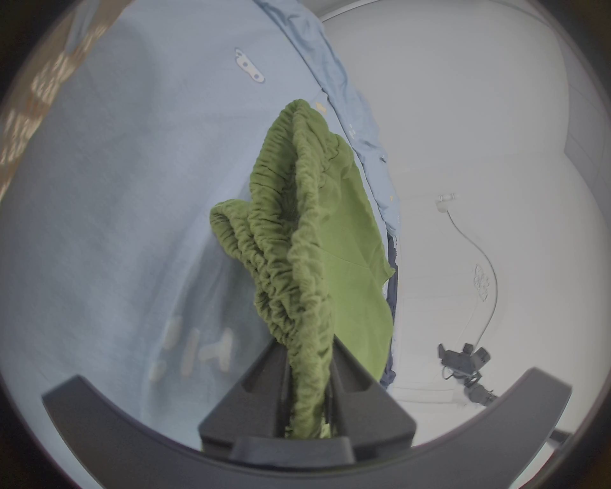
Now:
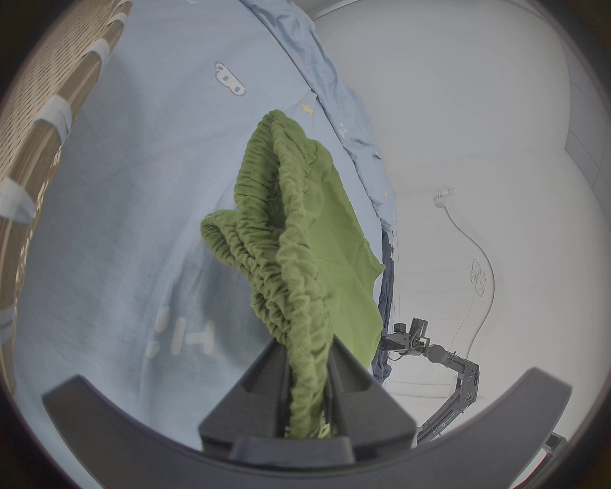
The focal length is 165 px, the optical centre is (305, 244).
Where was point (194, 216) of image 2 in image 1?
[210, 201]
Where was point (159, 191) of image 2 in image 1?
[171, 168]
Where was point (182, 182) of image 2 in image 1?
[199, 161]
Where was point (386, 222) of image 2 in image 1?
[391, 226]
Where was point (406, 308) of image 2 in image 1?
[410, 313]
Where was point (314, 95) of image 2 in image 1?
[325, 94]
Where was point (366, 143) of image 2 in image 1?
[374, 145]
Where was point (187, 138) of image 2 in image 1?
[206, 115]
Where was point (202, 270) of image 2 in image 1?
[220, 267]
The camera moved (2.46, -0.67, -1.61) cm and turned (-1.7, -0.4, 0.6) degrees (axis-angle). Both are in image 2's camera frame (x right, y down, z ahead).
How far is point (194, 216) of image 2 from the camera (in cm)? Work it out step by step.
Match in image 1: (210, 201)
Lens distortion: too large to triangulate
Estimated depth: about 10.2 cm
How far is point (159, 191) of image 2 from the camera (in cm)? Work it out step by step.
Match in image 1: (171, 168)
Lens distortion: too large to triangulate
Estimated depth: about 8.2 cm
